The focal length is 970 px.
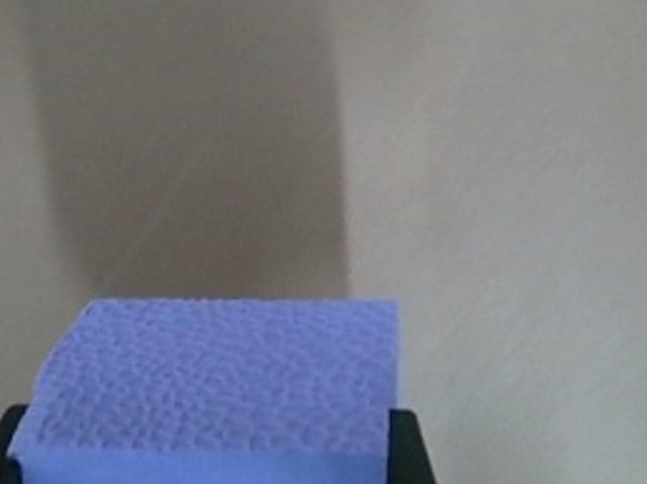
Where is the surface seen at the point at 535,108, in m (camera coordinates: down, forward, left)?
(-0.032, 0.234, -0.051)

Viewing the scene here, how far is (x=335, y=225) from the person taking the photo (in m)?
0.244

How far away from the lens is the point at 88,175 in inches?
9.49

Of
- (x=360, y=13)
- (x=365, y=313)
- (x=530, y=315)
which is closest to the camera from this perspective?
(x=365, y=313)

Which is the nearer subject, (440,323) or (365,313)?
(365,313)

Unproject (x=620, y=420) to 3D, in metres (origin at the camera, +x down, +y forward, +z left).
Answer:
(0.045, 0.259, -0.076)

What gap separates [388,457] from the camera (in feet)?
0.485

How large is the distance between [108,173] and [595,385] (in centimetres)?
13.5

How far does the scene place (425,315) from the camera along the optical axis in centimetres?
25.1

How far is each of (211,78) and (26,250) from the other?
0.066 m

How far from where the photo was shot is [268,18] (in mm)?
228

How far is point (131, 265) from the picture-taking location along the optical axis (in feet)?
0.815

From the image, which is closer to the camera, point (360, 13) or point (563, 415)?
point (360, 13)

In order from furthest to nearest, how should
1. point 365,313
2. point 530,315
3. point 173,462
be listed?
1. point 530,315
2. point 365,313
3. point 173,462

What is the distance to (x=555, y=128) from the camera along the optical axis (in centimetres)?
23.5

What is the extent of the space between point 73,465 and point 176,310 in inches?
1.82

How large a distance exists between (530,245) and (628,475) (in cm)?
6.8

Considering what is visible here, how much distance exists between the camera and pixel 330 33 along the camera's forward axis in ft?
0.750

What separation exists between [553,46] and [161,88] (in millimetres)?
95

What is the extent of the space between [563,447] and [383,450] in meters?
0.139

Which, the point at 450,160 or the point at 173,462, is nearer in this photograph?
the point at 173,462

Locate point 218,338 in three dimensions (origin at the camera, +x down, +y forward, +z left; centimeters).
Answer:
(1.6, 16.8, 1.8)

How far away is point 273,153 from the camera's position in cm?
23.8
